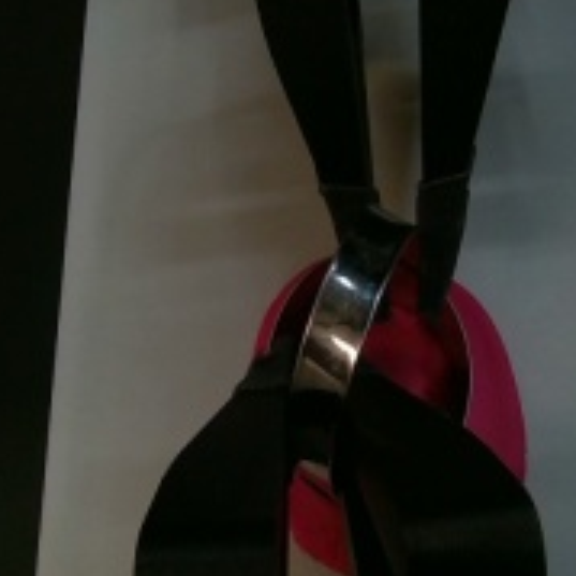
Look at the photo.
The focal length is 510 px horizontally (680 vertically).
Report the depth value at the spot at (271, 545). Answer in mm.
Answer:
70
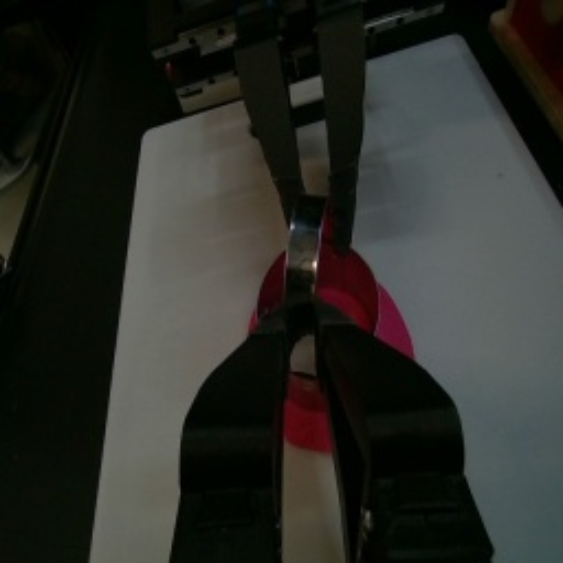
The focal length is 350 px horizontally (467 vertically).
Report the depth value at the spot at (522, 188). Answer in mm.
Answer:
211
